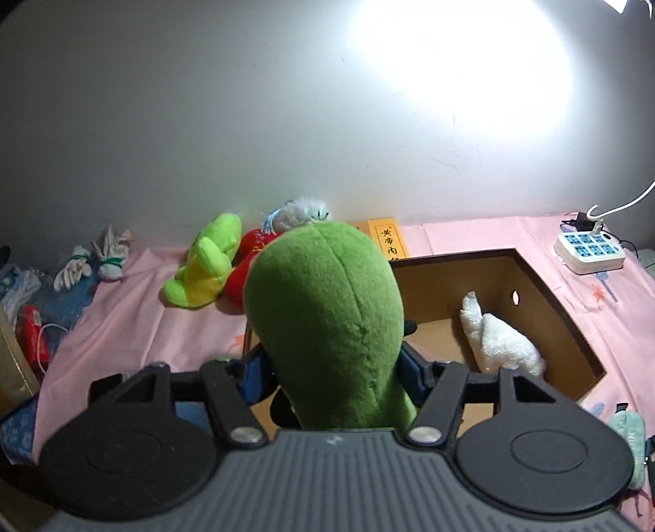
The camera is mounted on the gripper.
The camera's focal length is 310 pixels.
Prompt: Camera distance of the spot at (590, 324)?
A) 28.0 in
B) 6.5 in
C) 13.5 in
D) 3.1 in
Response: C) 13.5 in

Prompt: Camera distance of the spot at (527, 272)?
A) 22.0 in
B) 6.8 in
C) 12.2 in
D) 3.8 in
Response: C) 12.2 in

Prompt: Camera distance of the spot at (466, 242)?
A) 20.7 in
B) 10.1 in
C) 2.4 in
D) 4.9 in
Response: A) 20.7 in

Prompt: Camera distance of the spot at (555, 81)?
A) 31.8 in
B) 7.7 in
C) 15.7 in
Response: C) 15.7 in

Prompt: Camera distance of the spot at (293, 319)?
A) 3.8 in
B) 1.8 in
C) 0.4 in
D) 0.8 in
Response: A) 3.8 in

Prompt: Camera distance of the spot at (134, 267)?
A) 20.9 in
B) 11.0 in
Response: A) 20.9 in

